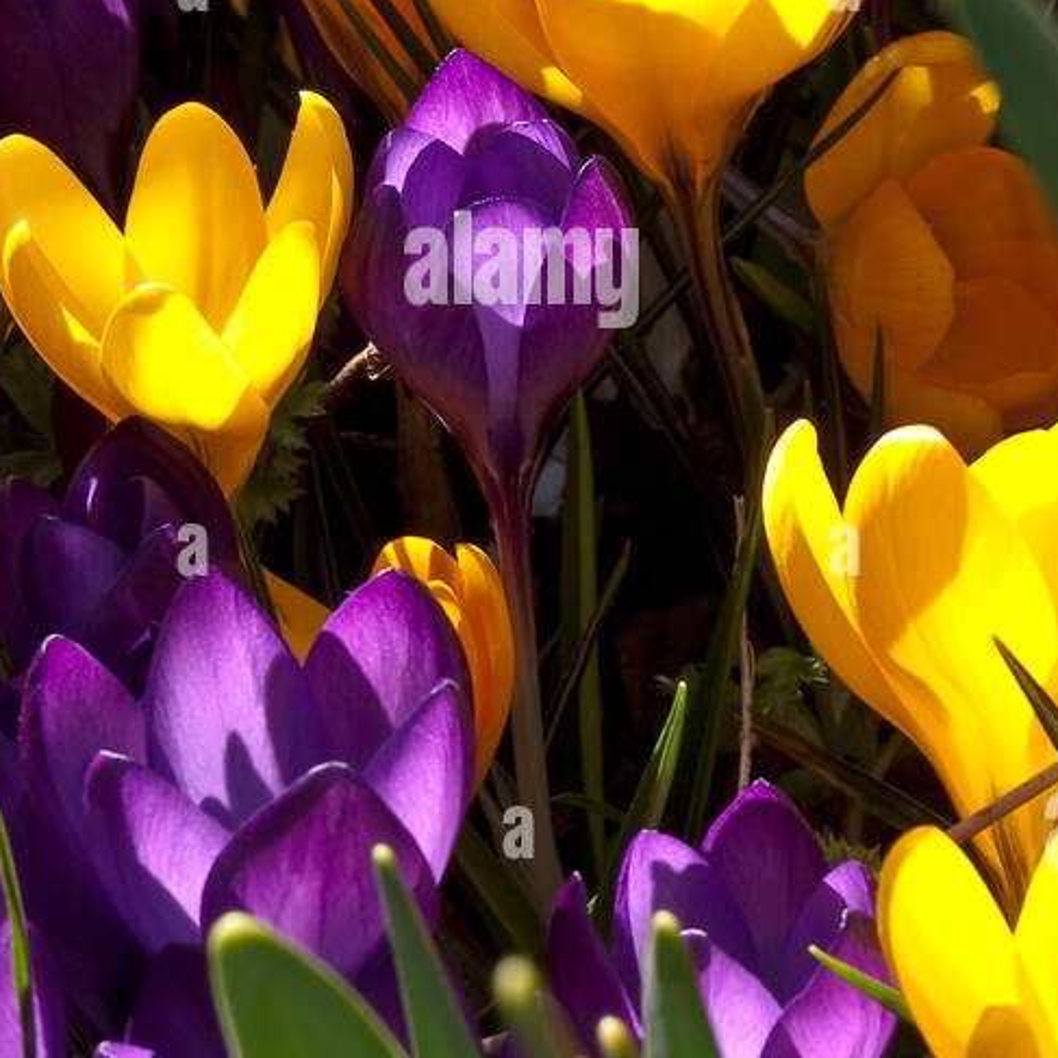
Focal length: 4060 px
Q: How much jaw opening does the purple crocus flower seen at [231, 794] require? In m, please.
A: 0.047 m
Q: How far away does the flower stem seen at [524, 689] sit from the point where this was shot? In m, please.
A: 0.441 m
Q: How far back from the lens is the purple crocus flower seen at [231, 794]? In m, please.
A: 0.390 m
